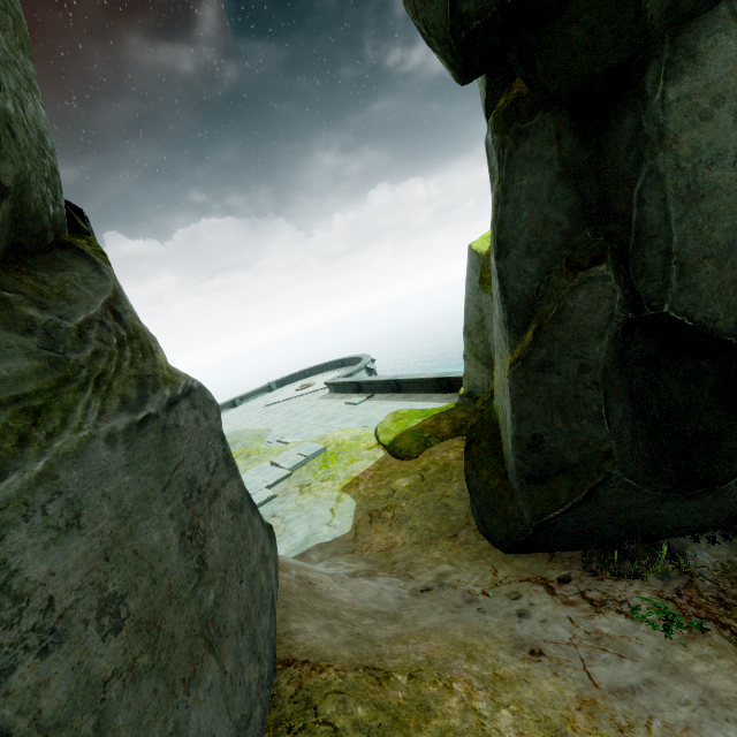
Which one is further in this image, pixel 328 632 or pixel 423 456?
pixel 423 456

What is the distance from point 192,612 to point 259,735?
3.39 ft

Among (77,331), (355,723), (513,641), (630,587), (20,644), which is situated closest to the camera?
(20,644)

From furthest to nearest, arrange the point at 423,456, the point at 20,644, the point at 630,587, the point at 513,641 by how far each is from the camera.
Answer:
the point at 423,456, the point at 630,587, the point at 513,641, the point at 20,644

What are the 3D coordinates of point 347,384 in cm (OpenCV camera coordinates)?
(-138, 101, 2394)

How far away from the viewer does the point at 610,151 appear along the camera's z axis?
4.34m

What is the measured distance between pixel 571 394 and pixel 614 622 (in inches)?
102

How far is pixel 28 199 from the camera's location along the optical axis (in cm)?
170

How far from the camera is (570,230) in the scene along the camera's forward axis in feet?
15.7

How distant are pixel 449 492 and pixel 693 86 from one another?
7.45 meters

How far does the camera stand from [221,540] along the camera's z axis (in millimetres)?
2139

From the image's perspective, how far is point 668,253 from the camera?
4.14m

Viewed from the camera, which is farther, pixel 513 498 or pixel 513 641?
pixel 513 498

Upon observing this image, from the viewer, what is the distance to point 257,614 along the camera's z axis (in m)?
2.44

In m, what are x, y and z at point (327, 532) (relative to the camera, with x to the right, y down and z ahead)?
(-0.93, 3.75, 8.41)

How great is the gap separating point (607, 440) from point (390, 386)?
15.7m

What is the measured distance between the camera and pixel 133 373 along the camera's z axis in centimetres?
175

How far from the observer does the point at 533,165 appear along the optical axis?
486cm

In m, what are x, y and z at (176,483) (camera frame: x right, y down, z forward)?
(-0.93, 0.56, 1.79)

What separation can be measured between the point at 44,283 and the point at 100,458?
0.93m

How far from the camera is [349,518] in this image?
341 inches

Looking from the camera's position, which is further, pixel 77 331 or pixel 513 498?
pixel 513 498

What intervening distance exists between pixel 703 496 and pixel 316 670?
17.0ft
